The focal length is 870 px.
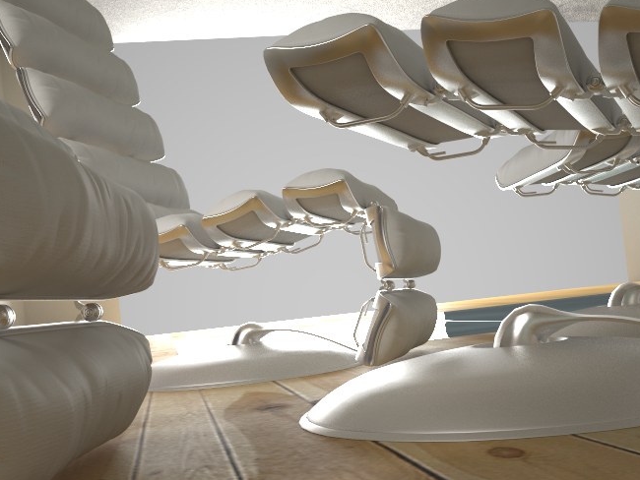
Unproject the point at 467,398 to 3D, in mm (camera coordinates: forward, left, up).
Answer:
(838, -143, -154)

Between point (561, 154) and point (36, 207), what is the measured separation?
48.6 inches

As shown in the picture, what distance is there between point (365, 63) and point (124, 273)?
0.32m

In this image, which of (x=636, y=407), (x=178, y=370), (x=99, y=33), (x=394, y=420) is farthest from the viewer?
(x=99, y=33)

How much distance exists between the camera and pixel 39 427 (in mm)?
611

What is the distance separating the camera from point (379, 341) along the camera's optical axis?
1.56m

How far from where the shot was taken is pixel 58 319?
278 inches

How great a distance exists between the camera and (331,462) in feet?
2.48

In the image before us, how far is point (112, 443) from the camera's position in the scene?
3.39ft

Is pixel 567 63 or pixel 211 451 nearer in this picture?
pixel 567 63

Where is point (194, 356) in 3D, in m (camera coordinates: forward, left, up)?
(1.79, 0.26, -0.24)

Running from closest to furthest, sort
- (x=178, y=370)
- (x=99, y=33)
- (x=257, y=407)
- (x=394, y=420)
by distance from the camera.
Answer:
(x=394, y=420) → (x=257, y=407) → (x=178, y=370) → (x=99, y=33)

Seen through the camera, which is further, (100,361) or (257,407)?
(257,407)

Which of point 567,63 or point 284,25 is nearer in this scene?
point 567,63

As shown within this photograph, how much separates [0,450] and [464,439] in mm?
411

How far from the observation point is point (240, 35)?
750 centimetres

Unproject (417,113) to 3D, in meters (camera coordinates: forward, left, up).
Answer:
(1.05, -0.12, 0.15)

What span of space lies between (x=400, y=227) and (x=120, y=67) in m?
0.96

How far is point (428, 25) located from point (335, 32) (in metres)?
0.10

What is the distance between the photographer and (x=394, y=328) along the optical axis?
61.4 inches

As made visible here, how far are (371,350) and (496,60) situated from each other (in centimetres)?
82

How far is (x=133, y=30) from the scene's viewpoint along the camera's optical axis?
7.08 m

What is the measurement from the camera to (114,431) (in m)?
0.89
